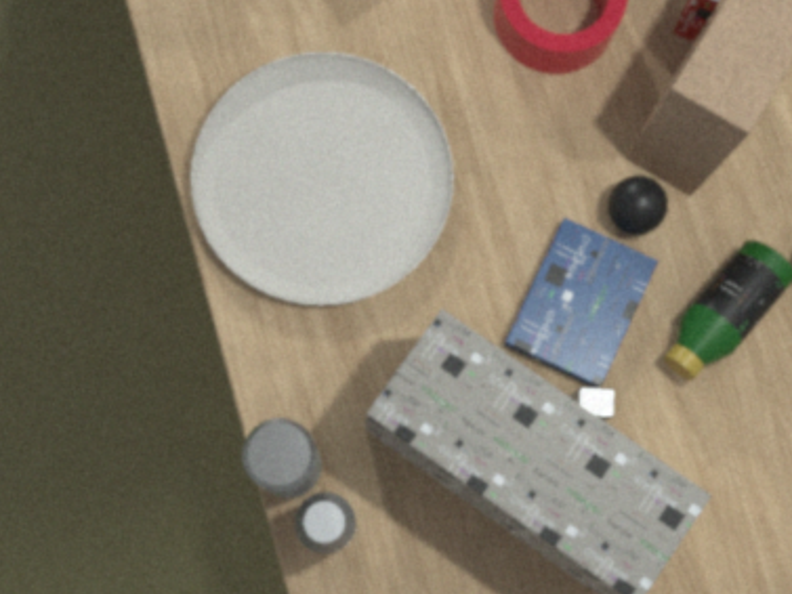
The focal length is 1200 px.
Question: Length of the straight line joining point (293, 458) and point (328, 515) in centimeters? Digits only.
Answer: 5.8

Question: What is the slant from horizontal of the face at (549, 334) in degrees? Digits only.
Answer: 0

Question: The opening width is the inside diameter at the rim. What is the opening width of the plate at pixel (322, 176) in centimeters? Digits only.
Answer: 21.7

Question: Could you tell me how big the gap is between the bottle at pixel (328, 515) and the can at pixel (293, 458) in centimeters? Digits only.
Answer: 0.7

